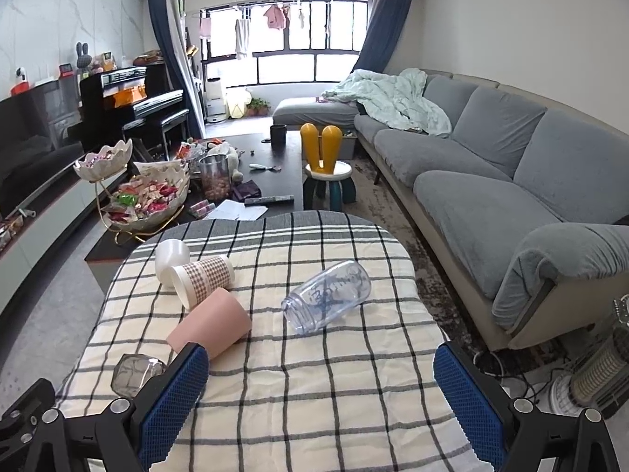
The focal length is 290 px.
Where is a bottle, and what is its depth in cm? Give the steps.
Location: (329, 296)
Opposite edges: (287, 322), (366, 273)
Apparent span = sqrt((366 - 287)^2 + (322 - 273)^2) = 93 px
Physical span: about 13.3 cm
Depth = focal length * physical span / apparent span = 290 * 13.3 / 93 = 41.5 cm
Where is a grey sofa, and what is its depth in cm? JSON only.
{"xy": [527, 187], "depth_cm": 109.4}
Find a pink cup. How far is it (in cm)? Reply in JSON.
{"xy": [210, 324], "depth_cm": 34.1}
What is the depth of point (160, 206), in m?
0.716
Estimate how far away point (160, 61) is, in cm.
233.4
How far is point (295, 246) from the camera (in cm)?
56.1
